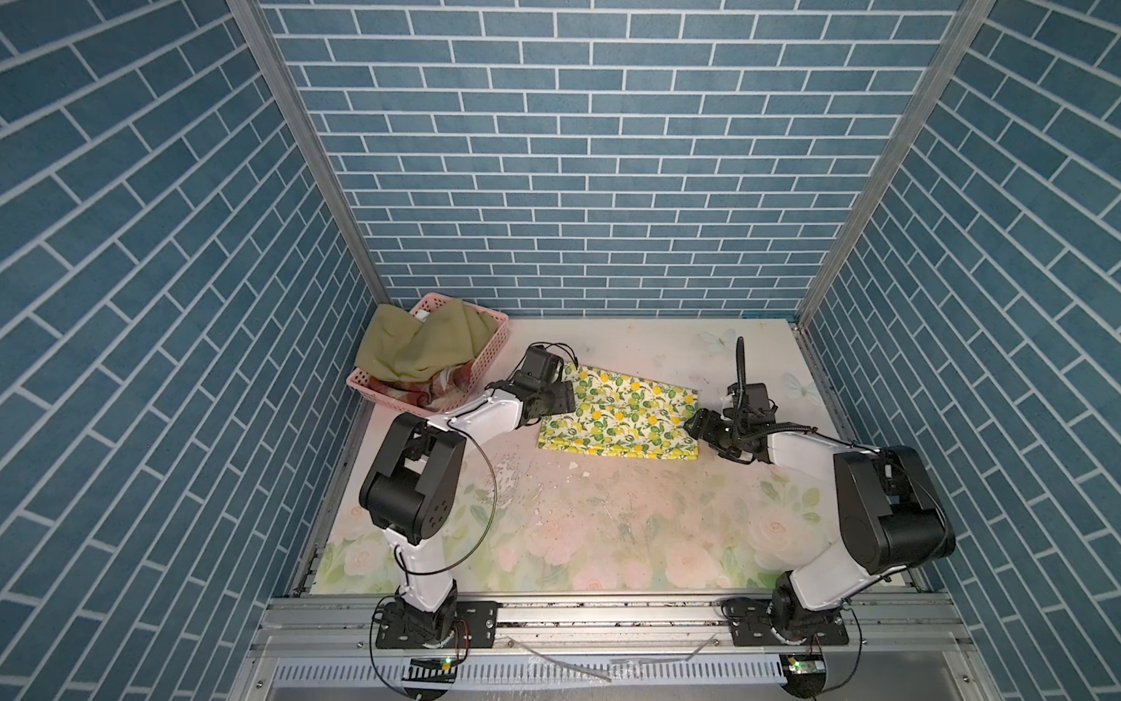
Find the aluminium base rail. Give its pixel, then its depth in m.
(636, 650), 0.730 m
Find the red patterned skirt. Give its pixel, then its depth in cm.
(452, 381), 94.1 cm
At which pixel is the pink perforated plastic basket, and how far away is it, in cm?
(356, 380), 102.0 cm
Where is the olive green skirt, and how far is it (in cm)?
(394, 344), 108.8 cm
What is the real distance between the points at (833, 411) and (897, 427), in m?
0.189
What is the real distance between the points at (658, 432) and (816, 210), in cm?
64.6
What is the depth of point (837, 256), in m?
1.098
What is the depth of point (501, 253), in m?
1.109
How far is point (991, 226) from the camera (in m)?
0.699
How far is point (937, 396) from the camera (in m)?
0.810
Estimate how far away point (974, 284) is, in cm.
73.0
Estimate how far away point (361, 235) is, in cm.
105.4
